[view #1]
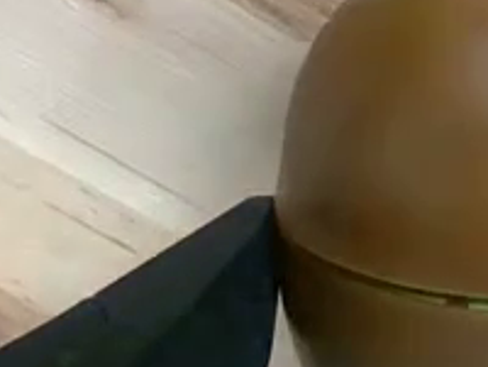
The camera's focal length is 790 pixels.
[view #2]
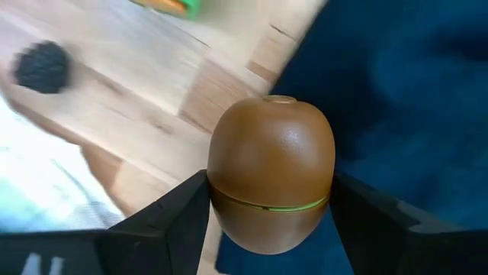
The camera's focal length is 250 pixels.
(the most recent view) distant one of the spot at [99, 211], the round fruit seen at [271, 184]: the spot at [99, 211]
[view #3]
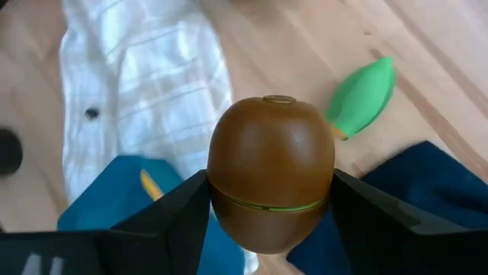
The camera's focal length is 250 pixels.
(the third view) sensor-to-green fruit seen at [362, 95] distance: 234mm
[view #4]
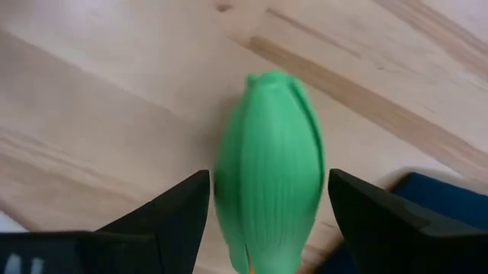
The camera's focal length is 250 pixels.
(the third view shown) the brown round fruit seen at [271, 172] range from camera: 84mm
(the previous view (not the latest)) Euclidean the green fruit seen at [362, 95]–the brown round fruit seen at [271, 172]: 188mm
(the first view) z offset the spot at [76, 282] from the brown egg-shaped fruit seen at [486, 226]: 80mm
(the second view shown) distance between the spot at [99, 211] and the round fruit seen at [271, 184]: 128mm
